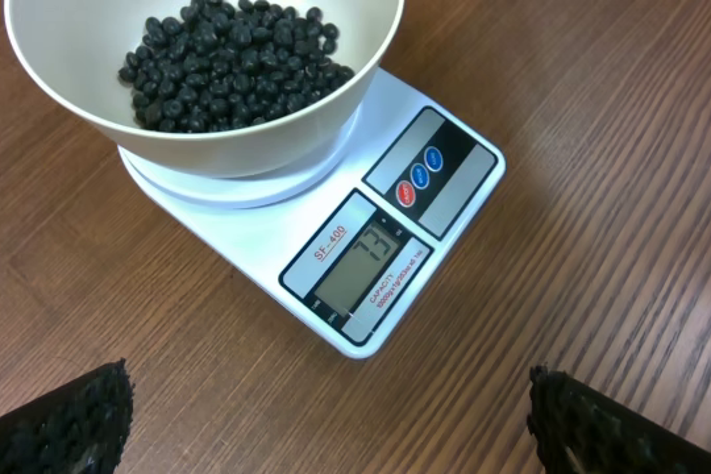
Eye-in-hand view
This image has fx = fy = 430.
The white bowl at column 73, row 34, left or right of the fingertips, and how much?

Left: 5.1 in

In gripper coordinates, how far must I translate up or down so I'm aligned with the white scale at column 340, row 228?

Down: 1.0 in

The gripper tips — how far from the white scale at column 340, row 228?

Roughly 5.5 in

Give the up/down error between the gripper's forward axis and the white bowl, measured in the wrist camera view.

Up: 2.8 in

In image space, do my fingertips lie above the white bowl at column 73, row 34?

No

